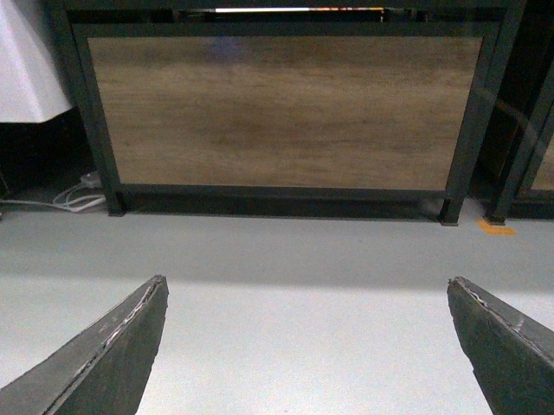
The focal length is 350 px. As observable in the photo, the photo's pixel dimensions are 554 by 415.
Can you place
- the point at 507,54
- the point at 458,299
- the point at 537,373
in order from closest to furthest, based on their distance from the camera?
1. the point at 537,373
2. the point at 458,299
3. the point at 507,54

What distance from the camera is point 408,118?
2.881 ft

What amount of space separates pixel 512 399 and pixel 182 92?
36.21 inches

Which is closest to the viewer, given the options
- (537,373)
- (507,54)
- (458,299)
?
(537,373)

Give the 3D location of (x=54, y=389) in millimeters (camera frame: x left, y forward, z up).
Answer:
(40, 60, -32)

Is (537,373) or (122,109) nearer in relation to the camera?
(537,373)

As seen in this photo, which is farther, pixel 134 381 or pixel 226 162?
pixel 226 162

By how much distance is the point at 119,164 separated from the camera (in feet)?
3.29

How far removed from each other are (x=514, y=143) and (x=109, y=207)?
1236mm

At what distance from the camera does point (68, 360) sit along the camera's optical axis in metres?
0.07

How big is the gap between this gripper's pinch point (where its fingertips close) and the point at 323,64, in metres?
0.82

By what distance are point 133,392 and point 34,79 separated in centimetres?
101.0

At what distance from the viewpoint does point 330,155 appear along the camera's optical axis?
944 mm

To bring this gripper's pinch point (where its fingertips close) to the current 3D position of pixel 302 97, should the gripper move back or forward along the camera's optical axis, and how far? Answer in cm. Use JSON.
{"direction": "forward", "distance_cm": 76.4}

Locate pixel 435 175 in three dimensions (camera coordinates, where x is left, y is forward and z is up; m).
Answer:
(-0.443, 0.960, 0.100)

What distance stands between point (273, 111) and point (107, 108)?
0.44 metres

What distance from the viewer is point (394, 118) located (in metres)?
0.88

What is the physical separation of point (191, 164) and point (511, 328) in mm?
970

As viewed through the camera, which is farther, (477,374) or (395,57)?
(395,57)

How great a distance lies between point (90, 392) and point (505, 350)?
0.09 m

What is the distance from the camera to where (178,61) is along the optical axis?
839 mm

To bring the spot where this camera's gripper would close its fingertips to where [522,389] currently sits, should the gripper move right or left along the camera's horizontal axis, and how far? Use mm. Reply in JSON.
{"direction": "right", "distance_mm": 45}

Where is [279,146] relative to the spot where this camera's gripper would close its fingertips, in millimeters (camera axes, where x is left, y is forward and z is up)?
(3, 838, 200)

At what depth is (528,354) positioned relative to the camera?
0.235 feet

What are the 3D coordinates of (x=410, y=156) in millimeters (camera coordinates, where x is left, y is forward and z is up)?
(-362, 932, 149)

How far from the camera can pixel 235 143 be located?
0.94 m

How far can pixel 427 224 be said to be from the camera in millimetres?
1064
